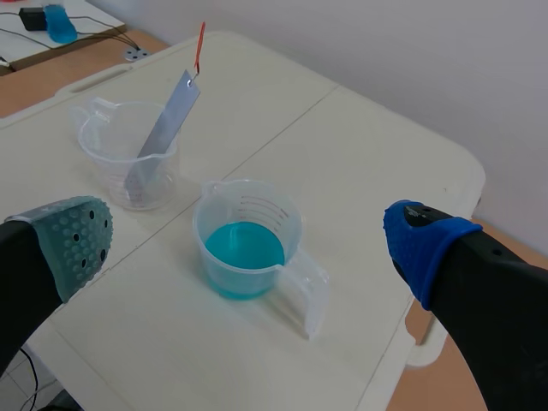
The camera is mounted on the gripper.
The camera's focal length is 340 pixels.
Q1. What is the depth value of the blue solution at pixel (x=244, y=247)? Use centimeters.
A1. 33.4 centimeters.

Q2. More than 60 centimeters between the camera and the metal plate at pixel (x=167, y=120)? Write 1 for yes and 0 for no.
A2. 0

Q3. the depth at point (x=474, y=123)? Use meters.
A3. 0.620 meters.

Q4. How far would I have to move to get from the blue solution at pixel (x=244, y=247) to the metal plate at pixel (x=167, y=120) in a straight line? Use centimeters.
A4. 15.1 centimeters.

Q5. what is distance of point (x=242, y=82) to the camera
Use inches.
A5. 21.5 inches.

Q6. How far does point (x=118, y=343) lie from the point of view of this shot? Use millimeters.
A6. 282 millimeters.

